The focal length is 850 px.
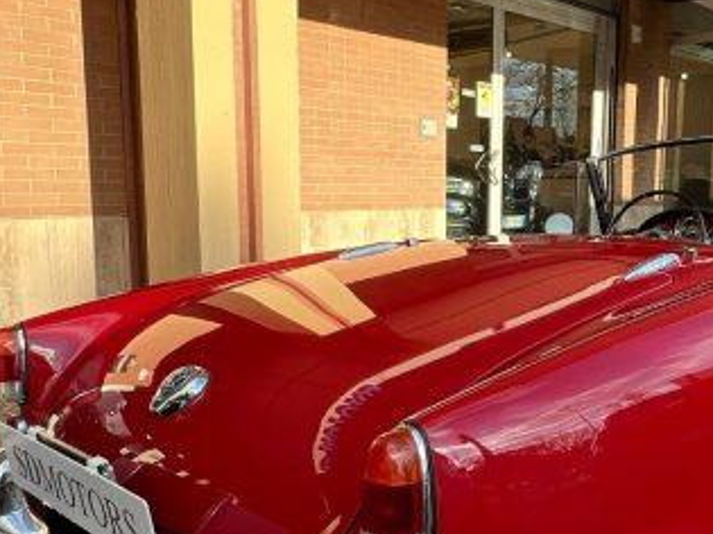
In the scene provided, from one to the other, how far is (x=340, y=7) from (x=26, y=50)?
236cm

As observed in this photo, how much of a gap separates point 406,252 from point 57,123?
399 centimetres

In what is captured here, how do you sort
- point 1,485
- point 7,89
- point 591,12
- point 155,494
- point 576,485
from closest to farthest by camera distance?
point 576,485 < point 155,494 < point 1,485 < point 7,89 < point 591,12

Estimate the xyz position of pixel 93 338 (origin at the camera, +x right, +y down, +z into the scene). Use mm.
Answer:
(-588, 166, 2078)

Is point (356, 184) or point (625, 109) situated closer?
point (356, 184)

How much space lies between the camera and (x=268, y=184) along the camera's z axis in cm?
474

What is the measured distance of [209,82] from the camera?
14.6 ft

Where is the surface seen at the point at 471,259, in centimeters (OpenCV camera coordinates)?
(32, -2, 231)

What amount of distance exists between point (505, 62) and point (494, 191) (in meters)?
1.30

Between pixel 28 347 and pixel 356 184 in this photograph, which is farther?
pixel 356 184

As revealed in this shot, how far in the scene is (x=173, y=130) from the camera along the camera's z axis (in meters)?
4.63

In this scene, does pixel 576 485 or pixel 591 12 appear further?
pixel 591 12

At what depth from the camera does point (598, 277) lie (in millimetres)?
1966

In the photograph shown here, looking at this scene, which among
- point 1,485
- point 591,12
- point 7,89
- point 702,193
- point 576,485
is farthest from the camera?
point 591,12

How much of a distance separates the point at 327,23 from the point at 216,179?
2.77 metres

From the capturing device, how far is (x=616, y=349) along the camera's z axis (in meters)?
1.38

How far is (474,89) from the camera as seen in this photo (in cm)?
843

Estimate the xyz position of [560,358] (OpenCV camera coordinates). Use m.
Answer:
(0.33, 0.15, 1.36)

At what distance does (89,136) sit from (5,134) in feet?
1.65

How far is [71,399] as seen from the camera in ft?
6.36

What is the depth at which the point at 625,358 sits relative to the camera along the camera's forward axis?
137 centimetres

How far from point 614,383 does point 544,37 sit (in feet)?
26.9

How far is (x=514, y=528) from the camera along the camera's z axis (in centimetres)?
119
